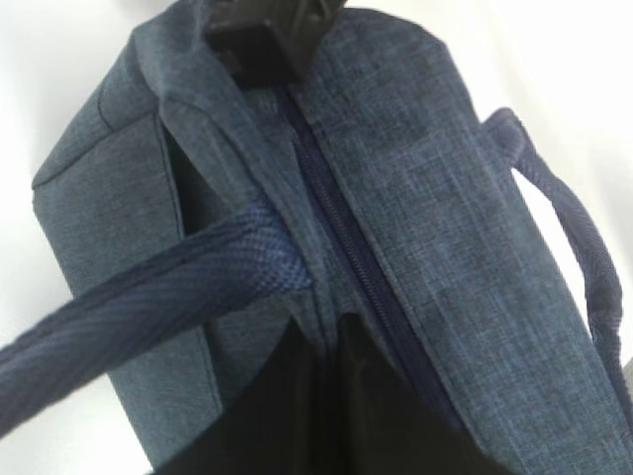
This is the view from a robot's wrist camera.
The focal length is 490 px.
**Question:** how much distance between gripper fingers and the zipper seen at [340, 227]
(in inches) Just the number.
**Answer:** 1.2

